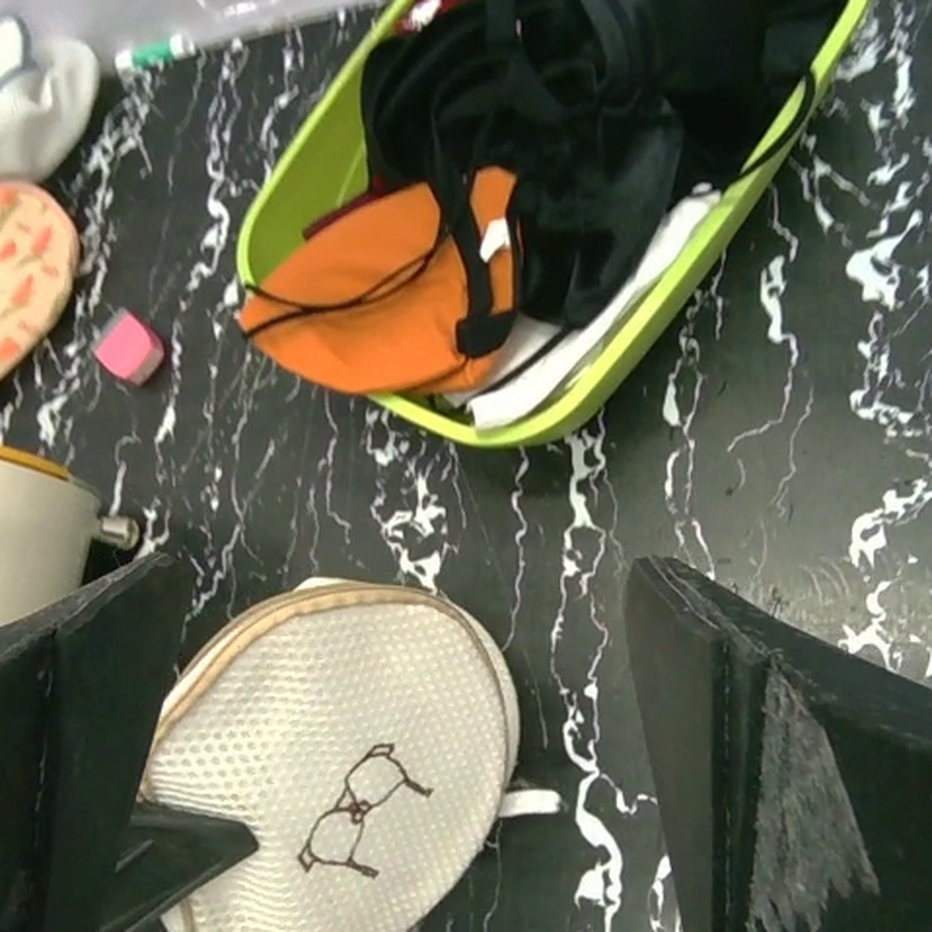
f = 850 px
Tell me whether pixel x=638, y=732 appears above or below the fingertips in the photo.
In the photo, pixel x=638, y=732 is below the fingertips.

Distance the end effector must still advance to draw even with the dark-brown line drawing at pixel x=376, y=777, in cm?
Estimated 3.5 cm.

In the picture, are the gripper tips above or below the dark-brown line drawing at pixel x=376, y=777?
In the picture, the gripper tips are above the dark-brown line drawing at pixel x=376, y=777.

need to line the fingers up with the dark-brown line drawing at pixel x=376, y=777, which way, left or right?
Should be left.

